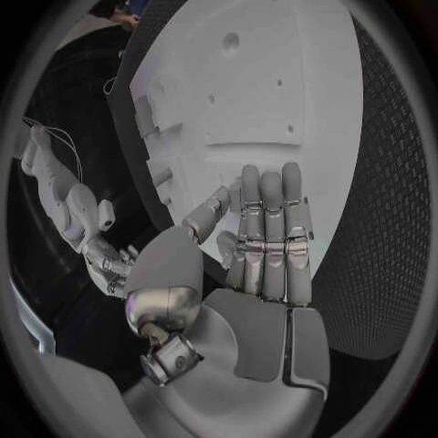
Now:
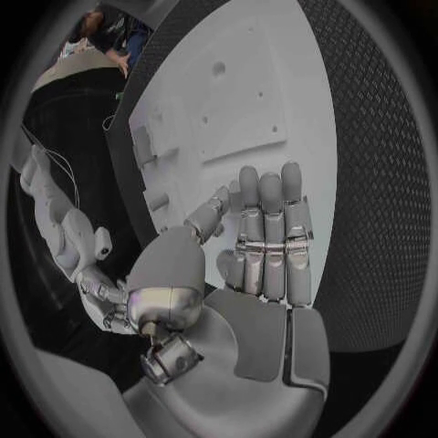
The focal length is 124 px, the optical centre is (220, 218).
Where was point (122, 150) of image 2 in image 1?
[125, 115]
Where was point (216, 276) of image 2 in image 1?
[215, 251]
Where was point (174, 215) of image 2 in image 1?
[178, 191]
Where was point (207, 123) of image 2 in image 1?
[214, 103]
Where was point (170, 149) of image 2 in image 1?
[173, 124]
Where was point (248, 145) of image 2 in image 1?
[258, 139]
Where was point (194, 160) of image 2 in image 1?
[199, 139]
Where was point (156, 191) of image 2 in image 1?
[160, 163]
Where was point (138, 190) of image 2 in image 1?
[142, 157]
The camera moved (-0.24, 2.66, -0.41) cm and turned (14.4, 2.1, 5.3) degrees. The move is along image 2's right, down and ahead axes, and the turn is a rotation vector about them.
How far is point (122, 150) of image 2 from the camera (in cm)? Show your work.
Same point in image 1: (125, 115)
Lens distortion: too large to triangulate
Depth by eye: about 30.9 cm
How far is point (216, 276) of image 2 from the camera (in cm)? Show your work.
Same point in image 1: (215, 251)
Lens distortion: too large to triangulate
Depth by eye: about 25.7 cm
